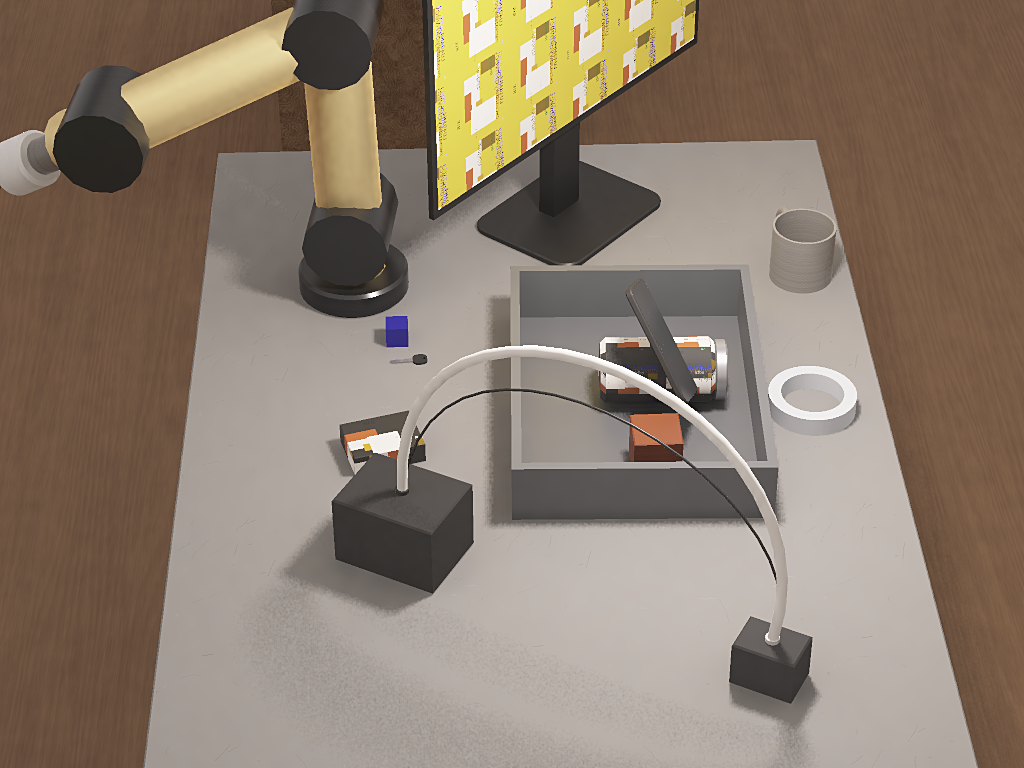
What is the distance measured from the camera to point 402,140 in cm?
430.6

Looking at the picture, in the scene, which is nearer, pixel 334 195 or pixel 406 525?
pixel 406 525

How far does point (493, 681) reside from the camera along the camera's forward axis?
2.478 metres

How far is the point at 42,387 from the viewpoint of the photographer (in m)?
3.959

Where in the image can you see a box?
(378, 439)

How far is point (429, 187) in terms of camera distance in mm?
2889

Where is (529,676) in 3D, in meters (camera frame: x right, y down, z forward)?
(0.019, 0.309, 2.483)

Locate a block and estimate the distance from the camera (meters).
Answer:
(397, 331), 2.930 meters

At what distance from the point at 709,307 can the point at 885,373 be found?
107.1 centimetres

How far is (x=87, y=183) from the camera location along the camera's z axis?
9.148 ft

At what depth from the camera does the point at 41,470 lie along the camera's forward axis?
12.420 feet

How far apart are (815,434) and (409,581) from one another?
1.781 feet

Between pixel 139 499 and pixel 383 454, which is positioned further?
pixel 139 499

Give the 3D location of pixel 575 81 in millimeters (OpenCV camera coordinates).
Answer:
(83, -393, 3050)

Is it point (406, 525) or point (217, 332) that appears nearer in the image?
point (406, 525)

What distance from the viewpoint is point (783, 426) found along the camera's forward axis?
2.812 m

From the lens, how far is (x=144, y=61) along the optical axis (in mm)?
4825

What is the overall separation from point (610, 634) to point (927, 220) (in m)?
2.013

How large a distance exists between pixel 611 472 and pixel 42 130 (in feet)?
7.565
